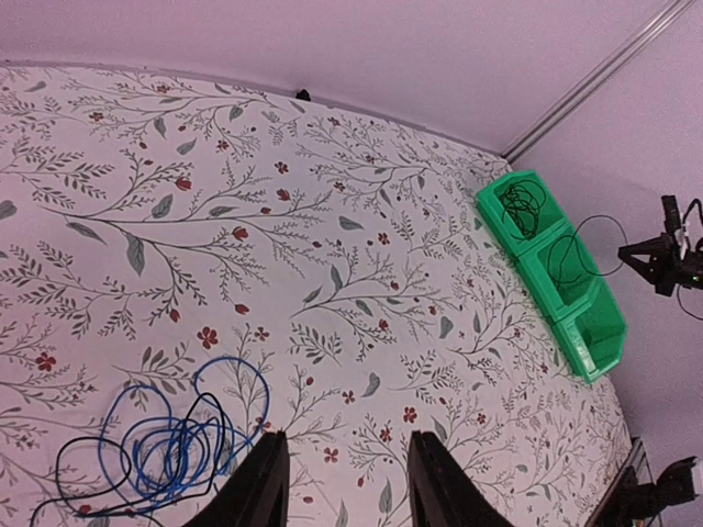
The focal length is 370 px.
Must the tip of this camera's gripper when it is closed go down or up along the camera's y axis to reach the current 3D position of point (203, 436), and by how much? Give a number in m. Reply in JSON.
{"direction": "down", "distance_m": 0.075}

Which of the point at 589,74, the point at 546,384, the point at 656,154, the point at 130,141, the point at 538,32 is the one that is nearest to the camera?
the point at 130,141

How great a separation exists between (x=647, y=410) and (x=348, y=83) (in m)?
0.864

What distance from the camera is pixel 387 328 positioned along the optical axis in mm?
370

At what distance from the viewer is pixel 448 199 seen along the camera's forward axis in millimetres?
561

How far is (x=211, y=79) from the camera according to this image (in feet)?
1.398

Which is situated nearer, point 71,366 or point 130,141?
point 71,366

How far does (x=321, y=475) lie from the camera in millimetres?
260

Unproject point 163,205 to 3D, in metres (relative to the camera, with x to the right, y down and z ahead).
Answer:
(-0.165, -0.047, 0.304)

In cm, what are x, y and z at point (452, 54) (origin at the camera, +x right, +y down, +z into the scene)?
(16.9, -33.1, 53.0)

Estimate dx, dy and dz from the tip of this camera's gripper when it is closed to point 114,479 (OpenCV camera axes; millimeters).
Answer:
(-154, 93, 90)

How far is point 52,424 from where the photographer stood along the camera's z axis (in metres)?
0.177

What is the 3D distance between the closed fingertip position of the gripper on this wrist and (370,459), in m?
0.229

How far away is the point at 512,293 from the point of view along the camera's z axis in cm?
52.9

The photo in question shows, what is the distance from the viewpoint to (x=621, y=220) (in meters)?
0.640

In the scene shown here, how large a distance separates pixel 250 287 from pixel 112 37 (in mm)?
352

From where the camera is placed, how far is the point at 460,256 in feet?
1.641

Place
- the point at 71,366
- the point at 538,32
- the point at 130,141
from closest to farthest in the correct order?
1. the point at 71,366
2. the point at 130,141
3. the point at 538,32

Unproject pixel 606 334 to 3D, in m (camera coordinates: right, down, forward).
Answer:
(0.492, 0.144, 0.586)

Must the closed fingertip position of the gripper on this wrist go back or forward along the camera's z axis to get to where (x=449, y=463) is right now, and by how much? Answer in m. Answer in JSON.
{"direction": "back", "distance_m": 0.020}

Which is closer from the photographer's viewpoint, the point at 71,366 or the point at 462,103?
the point at 71,366

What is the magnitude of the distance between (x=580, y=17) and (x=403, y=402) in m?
0.690

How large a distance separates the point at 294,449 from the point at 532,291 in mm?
455

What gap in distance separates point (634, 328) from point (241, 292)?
29.90 inches

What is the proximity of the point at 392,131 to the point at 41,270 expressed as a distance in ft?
1.697

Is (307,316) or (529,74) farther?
(529,74)

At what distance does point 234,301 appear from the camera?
30.0 cm
